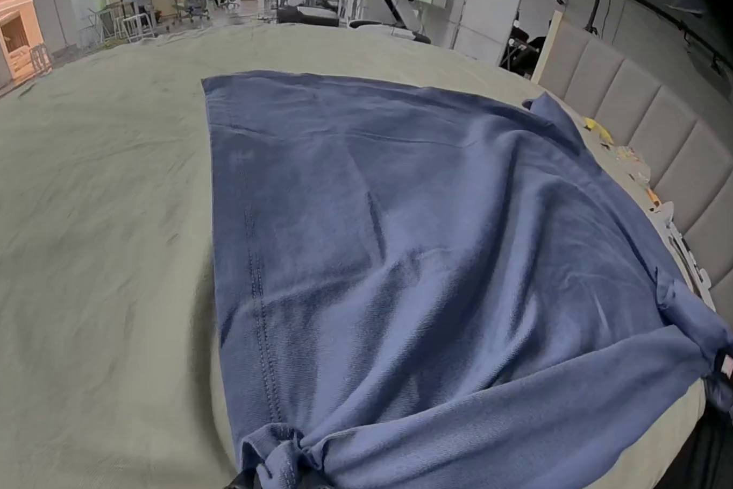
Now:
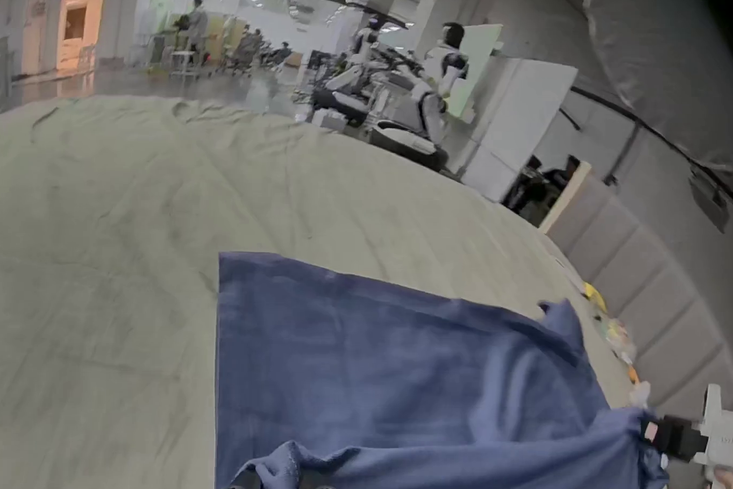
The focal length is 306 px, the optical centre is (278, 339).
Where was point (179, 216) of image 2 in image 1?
[167, 82]
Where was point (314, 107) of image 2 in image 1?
[279, 23]
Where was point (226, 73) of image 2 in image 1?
[183, 23]
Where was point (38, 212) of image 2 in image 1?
[50, 121]
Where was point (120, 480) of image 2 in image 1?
[137, 192]
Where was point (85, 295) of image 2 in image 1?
[102, 130]
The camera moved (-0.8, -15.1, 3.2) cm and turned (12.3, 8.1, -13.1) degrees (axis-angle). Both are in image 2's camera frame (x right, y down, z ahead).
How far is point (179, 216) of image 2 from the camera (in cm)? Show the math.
Match in image 1: (167, 82)
Lens distortion: too large to triangulate
Depth ≈ 28.2 cm
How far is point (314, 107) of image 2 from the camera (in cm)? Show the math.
Match in image 1: (279, 23)
Lens distortion: too large to triangulate
Depth ≈ 293.4 cm
